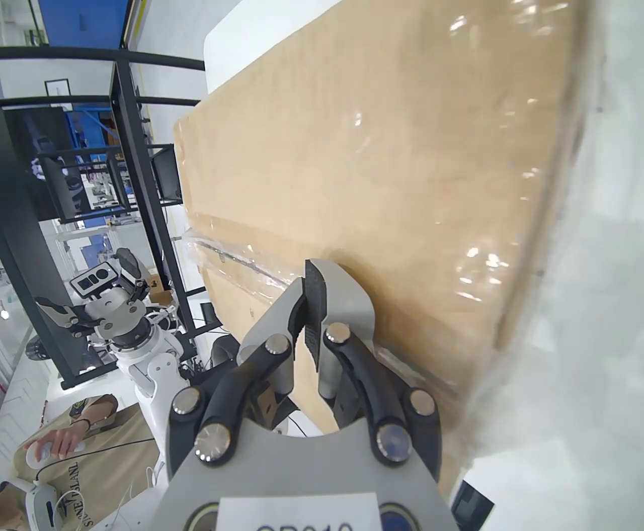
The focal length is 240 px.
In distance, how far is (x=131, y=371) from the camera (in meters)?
0.410

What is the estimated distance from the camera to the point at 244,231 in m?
0.194

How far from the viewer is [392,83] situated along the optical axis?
7.8 cm

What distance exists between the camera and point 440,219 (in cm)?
7.9

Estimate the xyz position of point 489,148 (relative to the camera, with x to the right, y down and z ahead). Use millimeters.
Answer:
(47, -30, 63)

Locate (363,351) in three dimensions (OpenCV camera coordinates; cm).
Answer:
(1.5, 2.9, 7.6)

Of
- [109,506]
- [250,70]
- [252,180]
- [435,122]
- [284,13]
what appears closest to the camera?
[435,122]

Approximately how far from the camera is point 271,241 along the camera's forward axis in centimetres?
16.7

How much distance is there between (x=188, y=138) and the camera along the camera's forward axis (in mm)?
234

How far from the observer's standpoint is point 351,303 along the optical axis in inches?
3.69

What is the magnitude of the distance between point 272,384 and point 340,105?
4.18 inches

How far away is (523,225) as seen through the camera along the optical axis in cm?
6.3

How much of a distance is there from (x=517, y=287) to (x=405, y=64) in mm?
77

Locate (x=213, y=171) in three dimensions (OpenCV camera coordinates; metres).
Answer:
(-0.089, -0.076, 0.210)

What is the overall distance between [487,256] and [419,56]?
2.50 inches

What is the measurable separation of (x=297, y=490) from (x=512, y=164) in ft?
0.302

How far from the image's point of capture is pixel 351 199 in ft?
0.346

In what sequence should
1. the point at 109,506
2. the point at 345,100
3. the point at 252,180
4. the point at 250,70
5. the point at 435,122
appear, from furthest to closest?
the point at 109,506
the point at 252,180
the point at 250,70
the point at 345,100
the point at 435,122

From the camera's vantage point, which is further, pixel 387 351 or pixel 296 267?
pixel 296 267

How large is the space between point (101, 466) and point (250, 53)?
1098mm

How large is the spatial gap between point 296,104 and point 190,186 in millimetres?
198

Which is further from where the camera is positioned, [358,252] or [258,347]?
[358,252]
